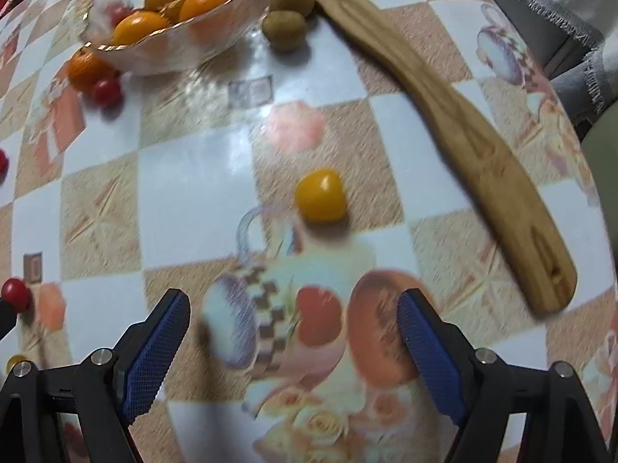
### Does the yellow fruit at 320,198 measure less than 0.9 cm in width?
no

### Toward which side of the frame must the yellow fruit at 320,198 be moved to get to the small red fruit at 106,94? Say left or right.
left

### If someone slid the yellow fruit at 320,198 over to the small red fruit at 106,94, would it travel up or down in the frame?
up

